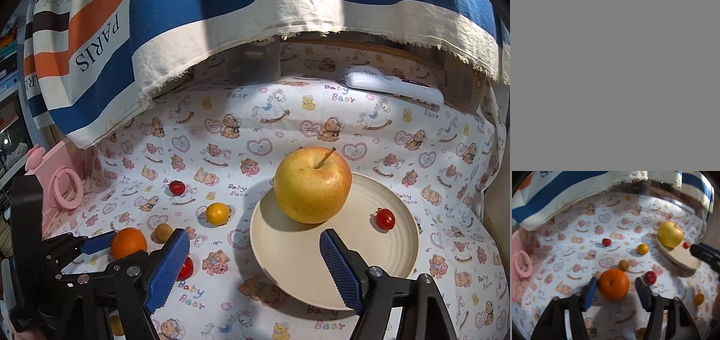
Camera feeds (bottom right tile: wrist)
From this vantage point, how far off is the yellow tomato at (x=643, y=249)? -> 0.185 m
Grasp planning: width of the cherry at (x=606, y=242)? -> 0.025 m
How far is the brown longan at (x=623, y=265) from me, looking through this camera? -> 0.153 m
